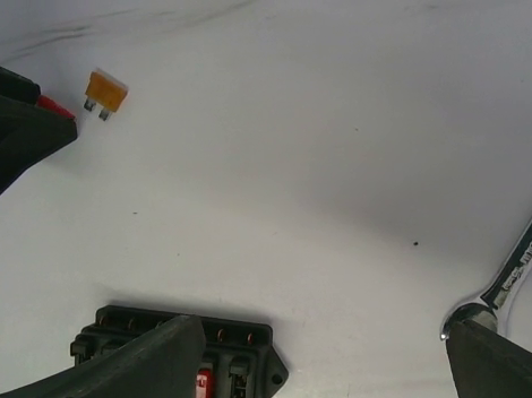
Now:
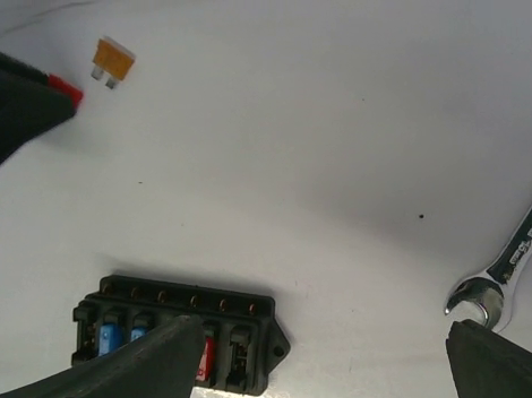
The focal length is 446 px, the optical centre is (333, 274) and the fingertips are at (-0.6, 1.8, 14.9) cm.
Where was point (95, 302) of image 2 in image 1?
[92, 335]
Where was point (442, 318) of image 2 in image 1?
[438, 342]
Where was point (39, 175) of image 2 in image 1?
[36, 202]
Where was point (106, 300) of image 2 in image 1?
[103, 332]
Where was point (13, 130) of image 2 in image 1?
[13, 157]
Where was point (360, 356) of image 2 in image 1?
[358, 382]
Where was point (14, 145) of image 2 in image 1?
[14, 173]
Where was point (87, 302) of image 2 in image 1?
[84, 335]
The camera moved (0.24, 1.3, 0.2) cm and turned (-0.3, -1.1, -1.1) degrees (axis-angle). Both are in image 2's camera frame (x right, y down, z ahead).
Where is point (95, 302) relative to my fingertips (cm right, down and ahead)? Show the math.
Match in image 1: (92, 335)
Lens distortion: small
With the camera's turn undone = (92, 335) rotated by (0.3, 1.1, 1.1) degrees = (102, 328)
Parallax in y = 328 − 302 = 26 px
Pixels from centre = 328 − 274 = 54 px
Depth = (focal length × move down − pixels from centre × move ahead) ÷ parallax = (446 × 1.3 − 54 × 0.2) ÷ 26 = (579.8 − 10.8) ÷ 26 = 569 ÷ 26 = 21.9 cm
Right of the camera = (x − centre x) × depth ÷ focal length = (95 − 333) × 21.9 ÷ 446 = -11.7 cm
Down from the camera = (y − centre y) × depth ÷ focal length = (302 − 274) × 21.9 ÷ 446 = 1.4 cm
Offset = (right, down, depth) − fingertips = (-11.7, 1.4, 21.9) − (-0.6, 1.8, 14.9) = (-11.1, -0.4, 7.0) cm
Would closing now pinch that exact spot? no
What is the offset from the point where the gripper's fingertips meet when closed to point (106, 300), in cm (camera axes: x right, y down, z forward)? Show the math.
Match in image 1: (103, 332)
Lens distortion: small
With the camera's turn undone = (103, 332) rotated by (0.3, 1.1, 1.1) degrees = (113, 325)
Parallax in y = 325 − 300 = 25 px
Pixels from centre = 325 − 274 = 51 px
Depth = (focal length × move down − pixels from centre × move ahead) ÷ parallax = (446 × 1.3 − 51 × 0.2) ÷ 25 = (579.8 − 10.2) ÷ 25 = 569.6 ÷ 25 = 22.8 cm
Right of the camera = (x − centre x) × depth ÷ focal length = (106 − 333) × 22.8 ÷ 446 = -11.6 cm
Down from the camera = (y − centre y) × depth ÷ focal length = (300 − 274) × 22.8 ÷ 446 = 1.3 cm
Offset = (right, down, depth) − fingertips = (-11.6, 1.3, 22.8) − (-0.6, 1.8, 14.9) = (-11.0, -0.5, 7.9) cm
Would closing now pinch that exact spot? no
